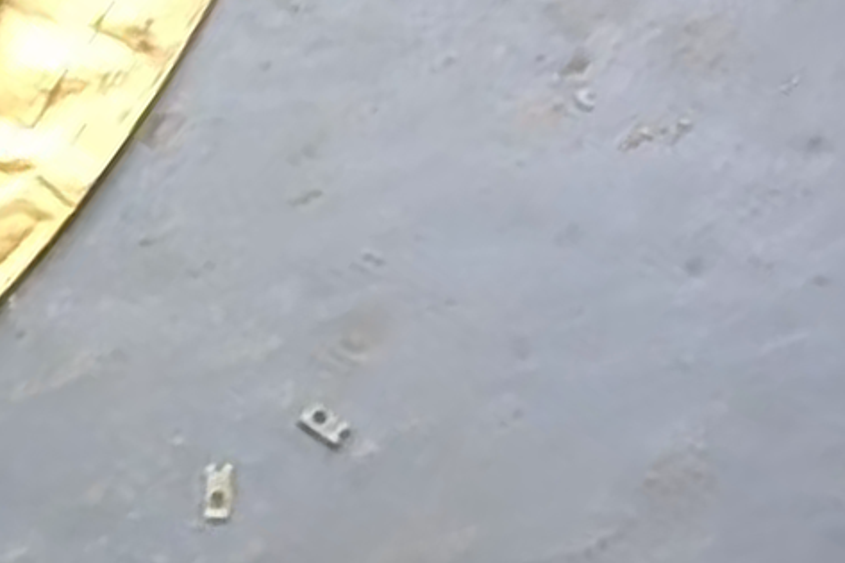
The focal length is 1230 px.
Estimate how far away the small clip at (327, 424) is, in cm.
57.6
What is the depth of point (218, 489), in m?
0.56
